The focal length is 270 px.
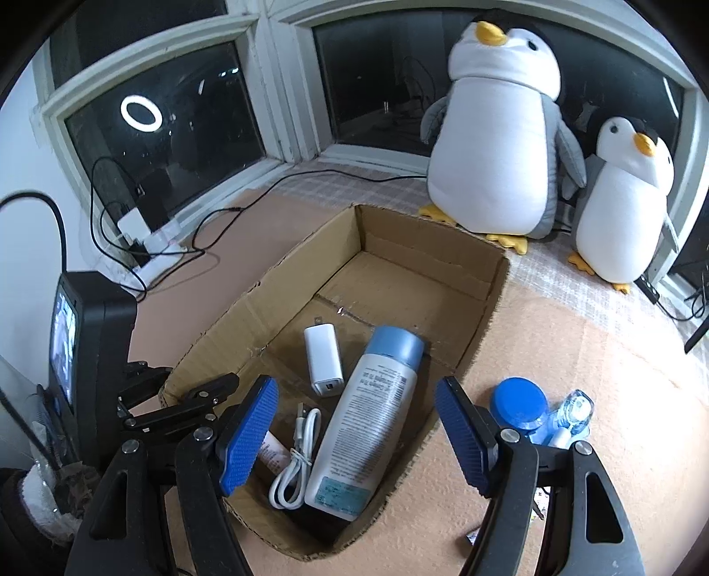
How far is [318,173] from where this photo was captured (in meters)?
0.484

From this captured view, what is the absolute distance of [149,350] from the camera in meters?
0.264

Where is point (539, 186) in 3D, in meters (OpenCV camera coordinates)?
(0.202, -0.132, 0.229)

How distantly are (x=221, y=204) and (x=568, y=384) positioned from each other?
0.589 m

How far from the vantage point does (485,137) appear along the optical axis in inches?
8.79

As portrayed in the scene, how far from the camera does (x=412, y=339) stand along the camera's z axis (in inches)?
7.97

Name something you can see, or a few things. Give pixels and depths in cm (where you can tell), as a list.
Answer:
- white charger (323, 358): 19.1 cm
- cardboard box (487, 305)
- white bottle (363, 425): 16.1 cm

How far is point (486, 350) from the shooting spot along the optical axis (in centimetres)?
21.7

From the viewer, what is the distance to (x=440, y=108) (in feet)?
0.879

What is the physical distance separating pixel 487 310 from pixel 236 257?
314mm

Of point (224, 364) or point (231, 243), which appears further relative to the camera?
point (231, 243)

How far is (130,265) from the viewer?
1.041 ft

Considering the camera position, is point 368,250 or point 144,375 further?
point 368,250

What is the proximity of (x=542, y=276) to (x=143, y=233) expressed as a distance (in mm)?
563

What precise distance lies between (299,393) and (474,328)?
0.525 ft

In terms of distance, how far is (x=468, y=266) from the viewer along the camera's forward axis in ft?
0.772

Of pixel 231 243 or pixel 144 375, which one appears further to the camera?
pixel 231 243

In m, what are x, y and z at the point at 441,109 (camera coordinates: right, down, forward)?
(0.108, -0.251, 0.268)
